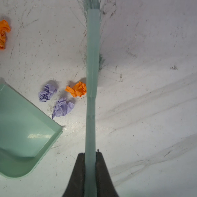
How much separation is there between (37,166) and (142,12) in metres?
0.35

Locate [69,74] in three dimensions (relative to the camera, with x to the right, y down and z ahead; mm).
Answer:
(-54, -42, 202)

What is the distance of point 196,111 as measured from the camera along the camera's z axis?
238 millimetres

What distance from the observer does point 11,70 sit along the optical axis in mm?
192

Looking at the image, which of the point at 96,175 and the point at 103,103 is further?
the point at 103,103

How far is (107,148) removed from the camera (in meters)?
0.24

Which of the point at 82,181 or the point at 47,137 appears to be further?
the point at 47,137

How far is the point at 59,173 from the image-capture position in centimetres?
24.9

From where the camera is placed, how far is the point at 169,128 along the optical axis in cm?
24.3

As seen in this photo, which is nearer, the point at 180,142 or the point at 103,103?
the point at 103,103

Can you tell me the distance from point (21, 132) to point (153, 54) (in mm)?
293

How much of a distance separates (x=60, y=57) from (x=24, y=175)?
0.731 feet

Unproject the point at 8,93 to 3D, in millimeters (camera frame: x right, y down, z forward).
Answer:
(-177, -9, 200)

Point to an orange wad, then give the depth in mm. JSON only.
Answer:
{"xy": [77, 89], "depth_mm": 199}

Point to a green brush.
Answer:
(92, 68)

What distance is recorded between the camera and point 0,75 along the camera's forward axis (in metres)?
0.19

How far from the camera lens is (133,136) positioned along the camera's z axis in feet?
0.79

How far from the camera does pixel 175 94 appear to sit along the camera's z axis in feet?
0.74
